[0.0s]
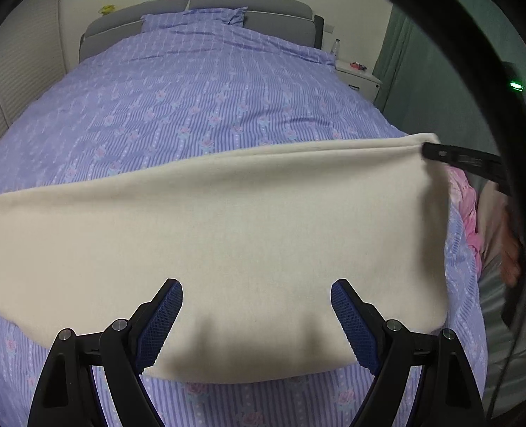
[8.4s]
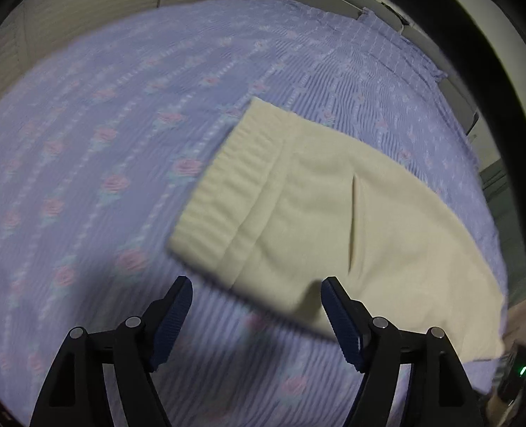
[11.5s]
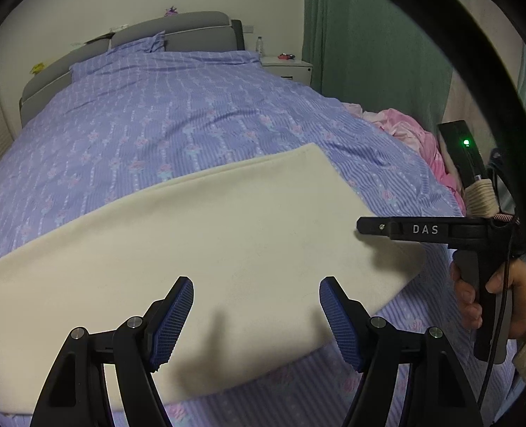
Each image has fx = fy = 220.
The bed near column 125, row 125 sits 39.6 centimeters from the camera.
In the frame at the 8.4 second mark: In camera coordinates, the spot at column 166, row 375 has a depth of 10.9 centimeters.
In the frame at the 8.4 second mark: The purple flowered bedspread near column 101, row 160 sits 16.2 centimeters from the camera.
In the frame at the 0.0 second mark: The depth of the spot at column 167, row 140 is 32.5 centimeters.
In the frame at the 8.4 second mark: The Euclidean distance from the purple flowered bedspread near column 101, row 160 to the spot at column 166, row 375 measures 19.6 centimeters.
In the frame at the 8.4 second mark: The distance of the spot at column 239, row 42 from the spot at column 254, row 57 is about 7.4 centimeters.
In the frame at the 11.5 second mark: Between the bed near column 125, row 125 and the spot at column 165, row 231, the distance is 35.7 centimeters.
